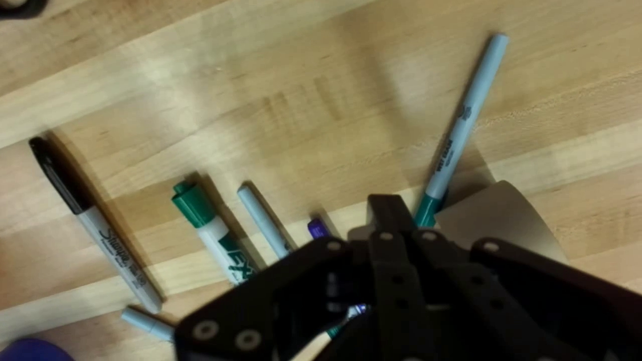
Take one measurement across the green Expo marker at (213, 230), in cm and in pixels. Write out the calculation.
Actual span ≈ 1.6 cm
Edge pixels: (201, 239), (224, 223)
Span in pixels = √((224 − 201)² + (239 − 223)²) = 28 px
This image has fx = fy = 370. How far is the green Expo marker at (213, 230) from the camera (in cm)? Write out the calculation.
Depth = focal length × actual span / span in pixels = 370 × 1.6 / 28 = 21.1 cm
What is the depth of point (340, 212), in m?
0.23
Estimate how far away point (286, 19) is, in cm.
19.7
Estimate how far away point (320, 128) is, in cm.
21.6
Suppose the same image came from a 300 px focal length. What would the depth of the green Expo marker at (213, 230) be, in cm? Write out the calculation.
Depth = focal length × actual span / span in pixels = 300 × 1.6 / 28 = 17.1 cm
